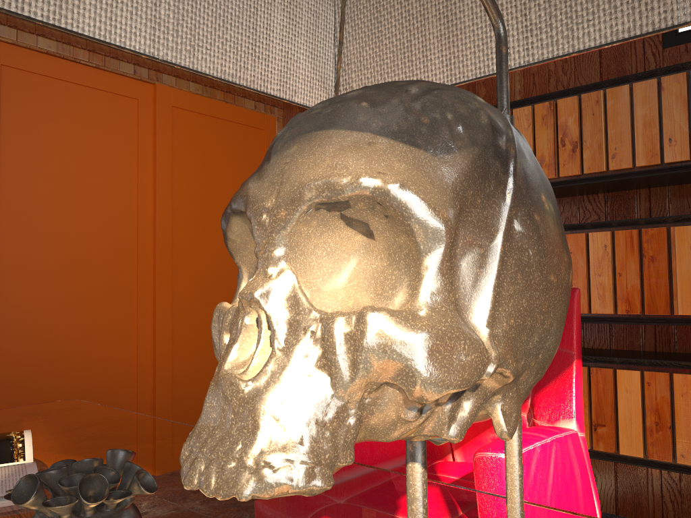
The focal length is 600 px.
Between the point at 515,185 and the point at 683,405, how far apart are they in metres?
2.23

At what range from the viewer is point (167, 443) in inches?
50.5

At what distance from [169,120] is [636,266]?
2397 millimetres

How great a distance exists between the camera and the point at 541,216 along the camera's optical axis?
0.22m

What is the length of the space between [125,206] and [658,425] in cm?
257

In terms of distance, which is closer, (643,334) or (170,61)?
(170,61)

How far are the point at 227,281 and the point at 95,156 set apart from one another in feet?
3.29

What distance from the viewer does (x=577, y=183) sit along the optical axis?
2.35 metres

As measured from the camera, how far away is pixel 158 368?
10.2 feet

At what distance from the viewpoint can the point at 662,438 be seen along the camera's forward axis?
2.11 metres

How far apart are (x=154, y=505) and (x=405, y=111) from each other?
0.88 meters

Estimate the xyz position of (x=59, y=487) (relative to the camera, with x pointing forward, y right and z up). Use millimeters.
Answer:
(506, -242, -194)

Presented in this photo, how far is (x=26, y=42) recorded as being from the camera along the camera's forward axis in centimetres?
268

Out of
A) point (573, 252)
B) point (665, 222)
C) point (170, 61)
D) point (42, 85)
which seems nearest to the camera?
point (170, 61)

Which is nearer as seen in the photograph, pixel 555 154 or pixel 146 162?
pixel 555 154

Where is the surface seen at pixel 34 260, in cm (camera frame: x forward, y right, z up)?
(270, -141, -1)

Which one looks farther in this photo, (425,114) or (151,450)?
(151,450)

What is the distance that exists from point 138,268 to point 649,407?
2402 mm

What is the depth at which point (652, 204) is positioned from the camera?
96.3 inches

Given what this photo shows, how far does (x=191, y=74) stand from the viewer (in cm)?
334

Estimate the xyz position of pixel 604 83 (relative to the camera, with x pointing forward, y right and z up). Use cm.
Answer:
(230, 99, 67)

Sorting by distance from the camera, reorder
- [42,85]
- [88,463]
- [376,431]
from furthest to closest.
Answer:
[42,85], [88,463], [376,431]

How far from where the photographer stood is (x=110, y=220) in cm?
299
